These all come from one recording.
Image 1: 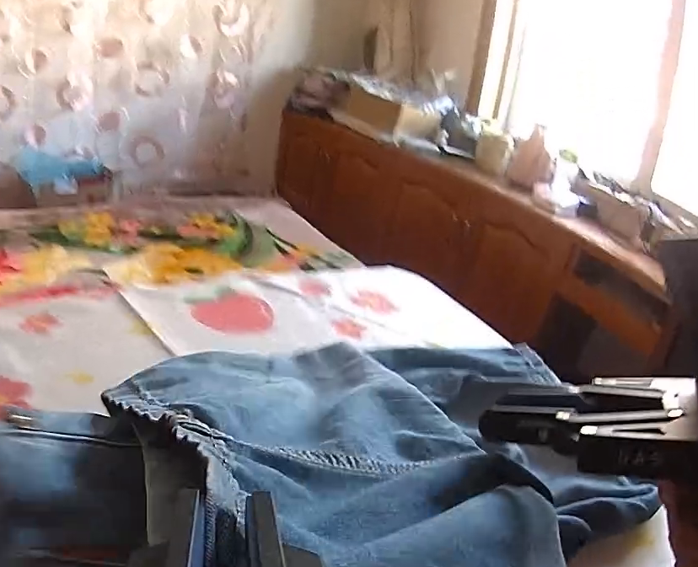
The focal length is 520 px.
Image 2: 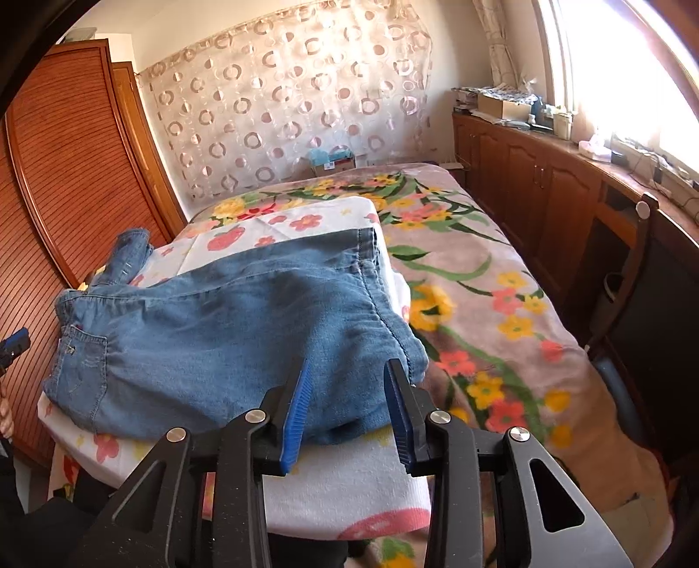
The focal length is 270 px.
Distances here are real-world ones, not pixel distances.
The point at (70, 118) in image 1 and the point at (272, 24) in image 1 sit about 0.97m from each other.
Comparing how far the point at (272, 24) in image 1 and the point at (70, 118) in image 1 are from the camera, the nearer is the point at (70, 118) in image 1.
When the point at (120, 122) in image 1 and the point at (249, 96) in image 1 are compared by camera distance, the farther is the point at (249, 96) in image 1.
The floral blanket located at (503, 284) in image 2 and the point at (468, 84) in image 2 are 1.94m apart.
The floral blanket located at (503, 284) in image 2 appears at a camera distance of 0.59m.
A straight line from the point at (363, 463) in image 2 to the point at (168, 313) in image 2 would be 0.27m long.
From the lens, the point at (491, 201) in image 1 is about 1.57m away.
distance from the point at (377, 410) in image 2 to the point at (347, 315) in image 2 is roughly 0.08m
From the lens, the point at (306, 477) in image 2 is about 0.15m away.
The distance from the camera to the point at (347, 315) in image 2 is 0.21m.
